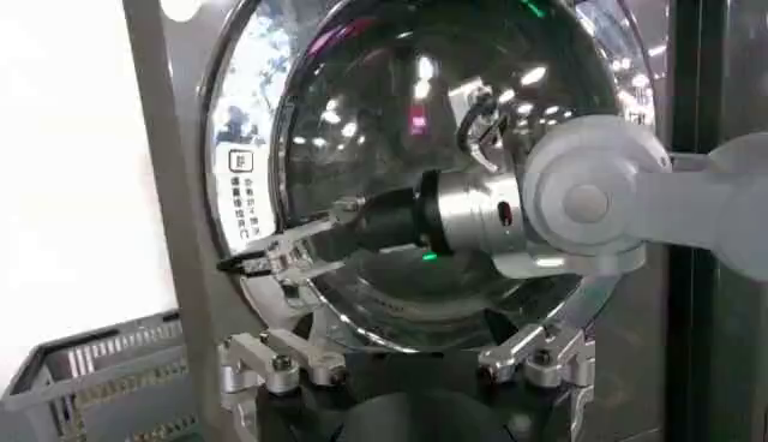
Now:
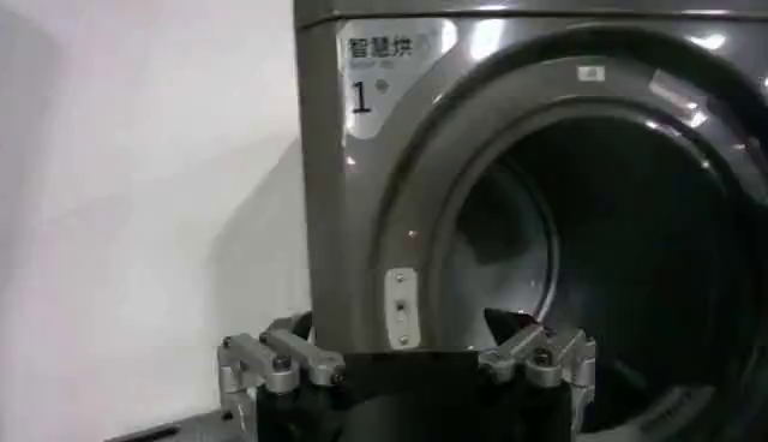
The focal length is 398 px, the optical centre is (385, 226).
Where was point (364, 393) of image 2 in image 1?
on the gripper
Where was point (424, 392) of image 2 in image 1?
on the gripper
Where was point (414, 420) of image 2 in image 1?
on the gripper
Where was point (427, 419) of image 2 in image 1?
on the gripper
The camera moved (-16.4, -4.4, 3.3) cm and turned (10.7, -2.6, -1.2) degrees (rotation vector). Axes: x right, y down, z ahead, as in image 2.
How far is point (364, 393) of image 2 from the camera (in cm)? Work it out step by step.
Same point in image 1: it moves with the camera, so can't triangulate
Depth ≈ 12.5 cm
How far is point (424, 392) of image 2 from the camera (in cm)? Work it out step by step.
Same point in image 1: it moves with the camera, so can't triangulate
Depth ≈ 12.7 cm
